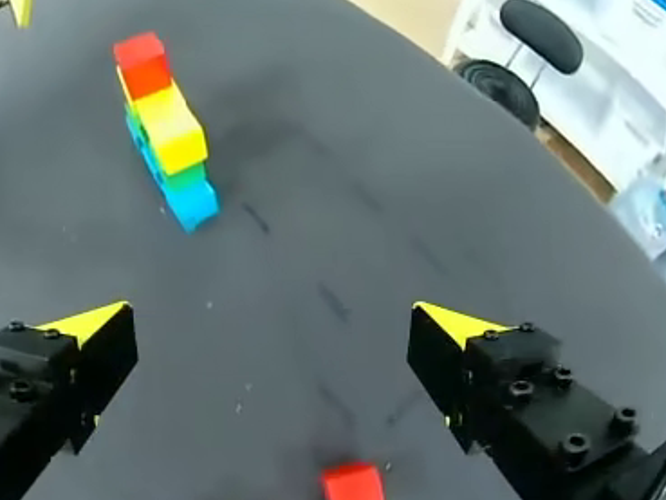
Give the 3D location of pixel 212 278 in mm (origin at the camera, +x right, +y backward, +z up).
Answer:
(-86, -265, -23)

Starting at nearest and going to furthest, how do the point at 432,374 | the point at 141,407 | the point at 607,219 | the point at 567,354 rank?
the point at 432,374 < the point at 141,407 < the point at 567,354 < the point at 607,219

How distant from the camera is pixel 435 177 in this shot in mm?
330

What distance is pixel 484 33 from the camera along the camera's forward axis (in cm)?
130.7

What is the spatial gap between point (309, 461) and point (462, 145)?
304 mm

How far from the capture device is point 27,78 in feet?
1.038

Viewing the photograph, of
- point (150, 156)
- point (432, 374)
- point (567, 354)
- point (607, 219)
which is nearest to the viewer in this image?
point (432, 374)

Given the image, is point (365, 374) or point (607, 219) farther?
point (607, 219)

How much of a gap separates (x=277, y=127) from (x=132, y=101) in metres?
0.143

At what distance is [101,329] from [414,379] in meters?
0.218

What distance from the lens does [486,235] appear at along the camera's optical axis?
0.311 metres

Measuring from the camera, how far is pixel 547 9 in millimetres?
858

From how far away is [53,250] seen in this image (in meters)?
0.250

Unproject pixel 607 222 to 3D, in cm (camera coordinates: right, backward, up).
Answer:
(29.9, -33.7, 1.2)

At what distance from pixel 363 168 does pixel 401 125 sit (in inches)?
2.73

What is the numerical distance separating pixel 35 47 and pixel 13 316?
1.226 ft

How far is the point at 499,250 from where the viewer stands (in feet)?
1.007

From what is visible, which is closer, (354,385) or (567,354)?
(354,385)

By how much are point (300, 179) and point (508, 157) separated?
0.213 metres

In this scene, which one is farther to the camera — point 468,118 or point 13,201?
point 468,118

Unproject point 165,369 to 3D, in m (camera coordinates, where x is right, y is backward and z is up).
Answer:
(-0.110, -0.234, -0.086)

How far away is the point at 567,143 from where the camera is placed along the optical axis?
140.3cm

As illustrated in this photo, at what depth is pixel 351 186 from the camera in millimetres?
314
